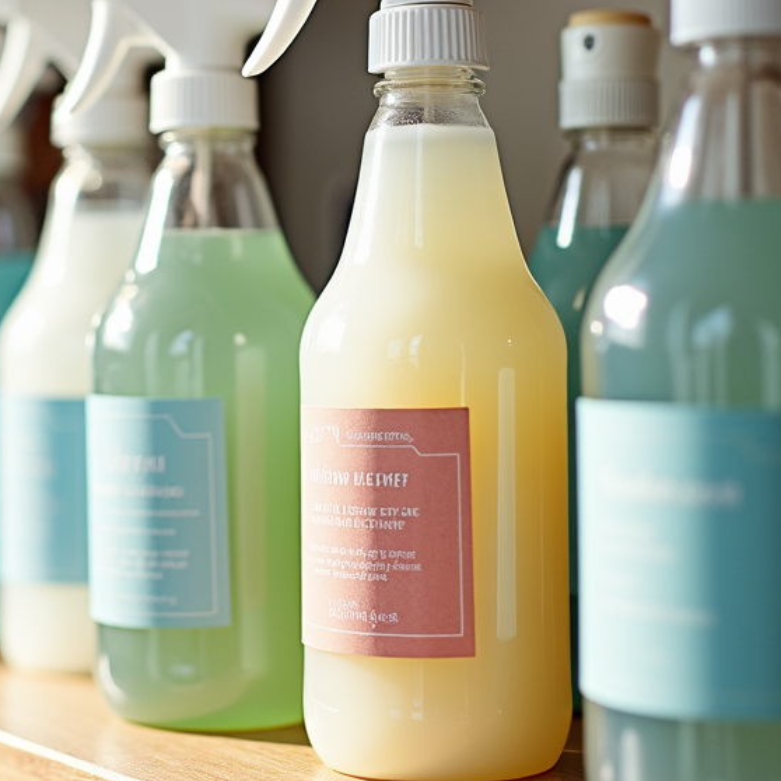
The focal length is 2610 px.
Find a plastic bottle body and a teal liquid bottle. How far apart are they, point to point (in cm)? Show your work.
Plastic bottle body: at (507, 381), depth ≈ 76.1 cm
Teal liquid bottle: at (596, 193), depth ≈ 84.3 cm
Gap in the image plane ≈ 7.0 cm
Depth gap = 84.3 − 76.1 = 8.2 cm
Distance = √(gap in the image plane² + depth gap²) = √(7.0² + 8.2²) = 10.8 cm
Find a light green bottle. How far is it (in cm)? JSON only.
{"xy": [193, 361], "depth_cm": 84.8}
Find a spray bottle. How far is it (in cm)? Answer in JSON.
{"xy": [426, 356], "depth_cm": 75.8}
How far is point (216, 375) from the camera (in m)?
0.847
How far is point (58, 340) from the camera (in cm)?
94.9
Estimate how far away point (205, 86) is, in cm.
87.4
